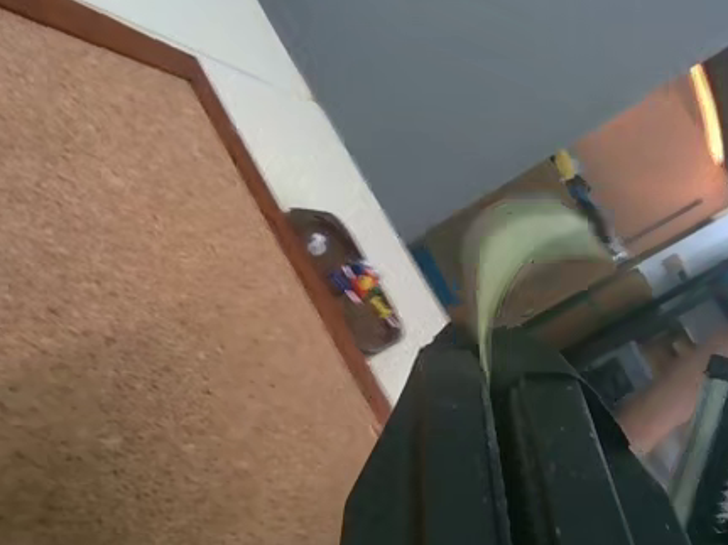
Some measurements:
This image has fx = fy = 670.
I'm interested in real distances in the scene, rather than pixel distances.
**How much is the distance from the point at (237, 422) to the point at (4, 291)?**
About 3.1 inches.

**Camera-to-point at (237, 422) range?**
8.3 inches from the camera.

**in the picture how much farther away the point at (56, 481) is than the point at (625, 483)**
3.2 inches farther.

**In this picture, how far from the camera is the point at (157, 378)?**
The depth is 7.5 inches.

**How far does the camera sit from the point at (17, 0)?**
Approximately 9.1 inches.

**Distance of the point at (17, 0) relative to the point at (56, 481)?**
About 6.6 inches.

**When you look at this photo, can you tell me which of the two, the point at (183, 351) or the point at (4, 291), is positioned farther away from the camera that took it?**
I'd go with the point at (183, 351).

